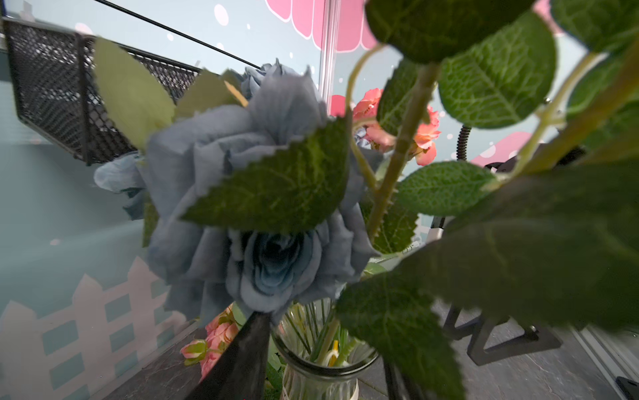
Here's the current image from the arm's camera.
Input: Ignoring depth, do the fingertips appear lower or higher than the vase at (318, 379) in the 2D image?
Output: Higher.
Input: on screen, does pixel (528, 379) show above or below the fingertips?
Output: Below.
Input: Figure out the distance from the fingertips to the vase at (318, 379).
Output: About 98 mm.
